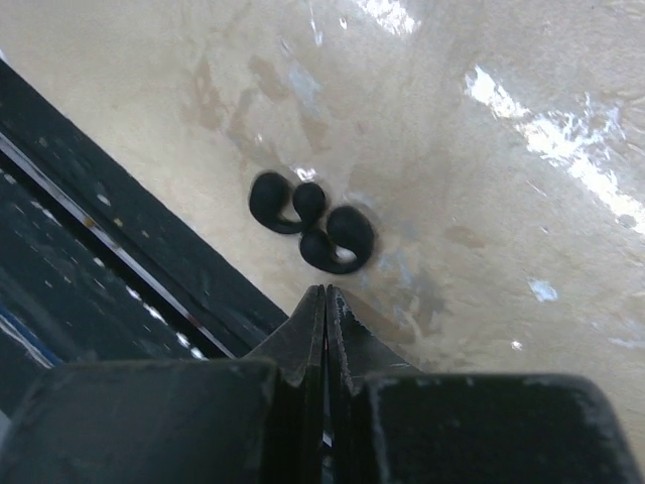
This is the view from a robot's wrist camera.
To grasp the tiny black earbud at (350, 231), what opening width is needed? approximately 26 mm
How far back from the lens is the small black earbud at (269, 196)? approximately 141 mm
